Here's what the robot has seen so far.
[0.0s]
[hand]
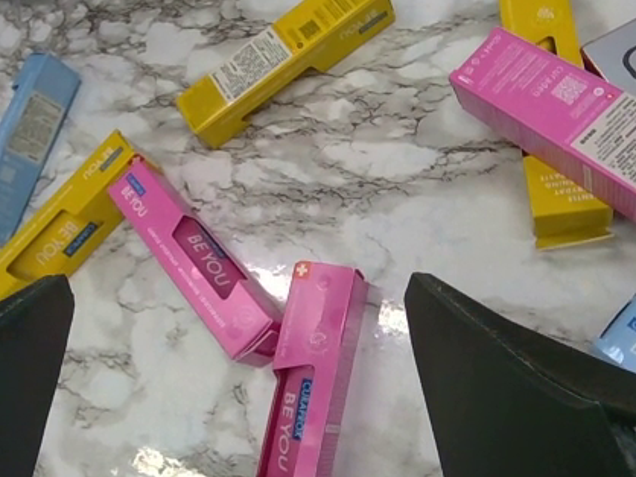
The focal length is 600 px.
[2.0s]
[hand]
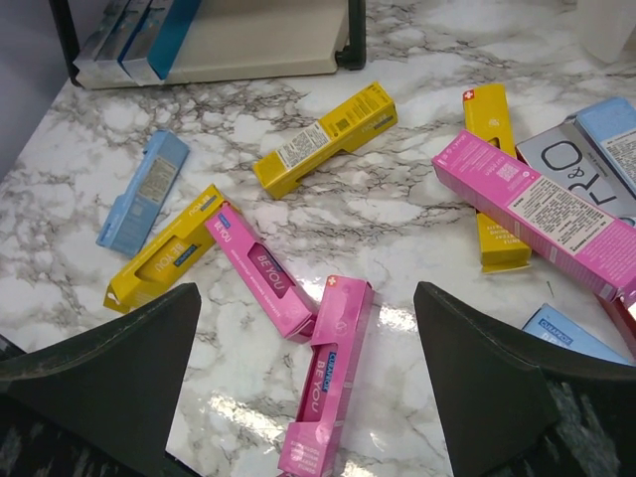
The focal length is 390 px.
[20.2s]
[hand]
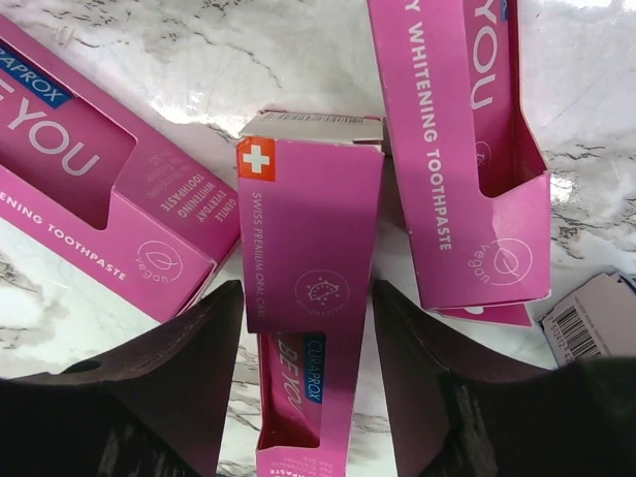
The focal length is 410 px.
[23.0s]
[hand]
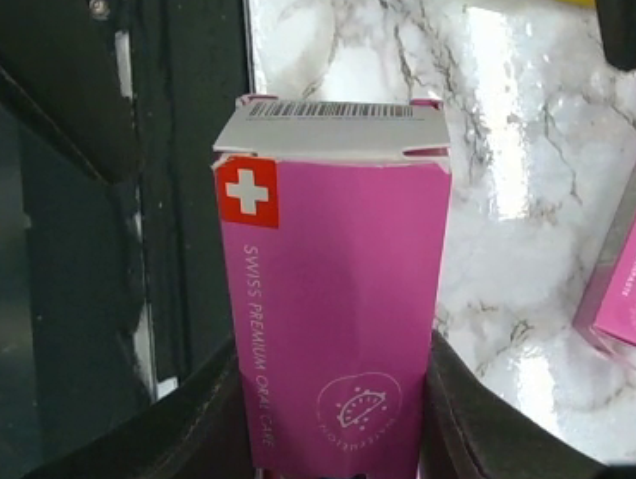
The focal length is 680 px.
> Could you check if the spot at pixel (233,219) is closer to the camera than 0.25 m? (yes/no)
yes
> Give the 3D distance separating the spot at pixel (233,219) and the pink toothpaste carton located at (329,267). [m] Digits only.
0.016
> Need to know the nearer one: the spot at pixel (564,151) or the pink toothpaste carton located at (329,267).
pink toothpaste carton located at (329,267)
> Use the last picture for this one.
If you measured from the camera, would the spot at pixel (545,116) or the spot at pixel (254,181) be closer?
spot at pixel (254,181)
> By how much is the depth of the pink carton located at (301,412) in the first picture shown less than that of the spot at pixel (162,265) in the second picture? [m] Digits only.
0.107
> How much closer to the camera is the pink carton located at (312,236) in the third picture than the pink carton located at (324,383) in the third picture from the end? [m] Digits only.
0.211
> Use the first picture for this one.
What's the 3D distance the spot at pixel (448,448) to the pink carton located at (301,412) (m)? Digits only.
0.207
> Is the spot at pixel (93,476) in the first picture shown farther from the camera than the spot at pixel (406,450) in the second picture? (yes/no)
yes
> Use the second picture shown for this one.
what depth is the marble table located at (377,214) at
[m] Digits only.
0.386
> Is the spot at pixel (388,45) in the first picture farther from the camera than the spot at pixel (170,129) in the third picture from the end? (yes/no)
no
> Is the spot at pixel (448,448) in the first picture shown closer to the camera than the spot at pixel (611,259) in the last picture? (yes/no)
yes
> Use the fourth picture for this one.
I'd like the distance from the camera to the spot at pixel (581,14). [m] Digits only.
0.338
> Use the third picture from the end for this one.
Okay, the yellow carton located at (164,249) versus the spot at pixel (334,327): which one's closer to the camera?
spot at pixel (334,327)
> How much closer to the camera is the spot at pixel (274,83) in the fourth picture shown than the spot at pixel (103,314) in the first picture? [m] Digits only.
0.061
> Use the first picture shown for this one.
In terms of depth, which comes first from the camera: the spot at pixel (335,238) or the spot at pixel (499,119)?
spot at pixel (499,119)
